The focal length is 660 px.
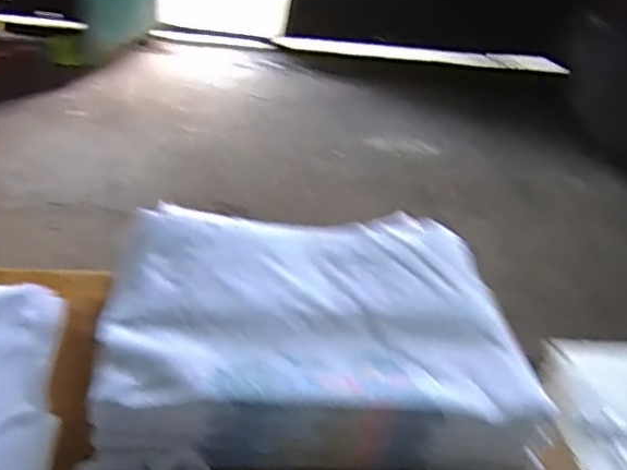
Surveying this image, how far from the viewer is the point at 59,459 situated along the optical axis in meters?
0.742

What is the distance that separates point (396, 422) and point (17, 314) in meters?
0.537

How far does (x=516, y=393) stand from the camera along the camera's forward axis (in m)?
0.845

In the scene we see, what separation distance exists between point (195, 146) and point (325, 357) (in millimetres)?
1867

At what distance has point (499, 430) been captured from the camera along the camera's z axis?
819 millimetres

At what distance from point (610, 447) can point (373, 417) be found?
40.9cm

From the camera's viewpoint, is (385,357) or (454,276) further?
(454,276)

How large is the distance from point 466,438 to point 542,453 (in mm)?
125

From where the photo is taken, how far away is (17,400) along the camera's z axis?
2.600ft

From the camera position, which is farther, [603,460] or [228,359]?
[603,460]

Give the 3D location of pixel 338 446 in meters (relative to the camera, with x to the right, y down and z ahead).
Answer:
(0.028, 0.251, 0.779)

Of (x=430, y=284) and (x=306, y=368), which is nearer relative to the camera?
(x=306, y=368)

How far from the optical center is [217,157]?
260.6cm

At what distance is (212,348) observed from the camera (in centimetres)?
78.6

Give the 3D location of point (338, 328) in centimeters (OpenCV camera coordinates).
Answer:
(3.1, 12.5, 87.6)

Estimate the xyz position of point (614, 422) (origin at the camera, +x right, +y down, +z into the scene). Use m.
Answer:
(0.440, 0.279, 1.011)

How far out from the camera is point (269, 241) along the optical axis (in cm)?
96.1

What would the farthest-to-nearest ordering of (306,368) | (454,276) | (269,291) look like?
(454,276) > (269,291) > (306,368)

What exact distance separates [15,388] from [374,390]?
453mm

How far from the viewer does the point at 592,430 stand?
100.6 cm

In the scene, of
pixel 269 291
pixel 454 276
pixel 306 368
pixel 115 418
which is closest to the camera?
pixel 115 418

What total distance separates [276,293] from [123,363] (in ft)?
0.776

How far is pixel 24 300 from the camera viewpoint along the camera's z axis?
91.4 cm
